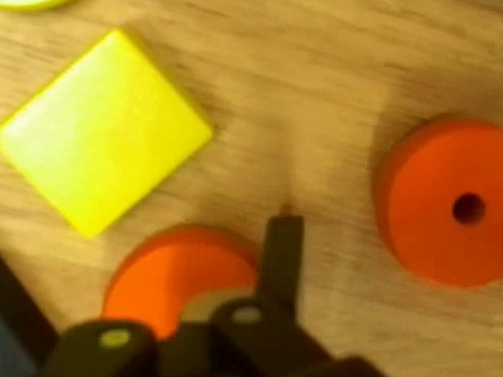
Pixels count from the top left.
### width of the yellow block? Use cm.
3.4

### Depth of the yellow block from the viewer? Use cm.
15.2

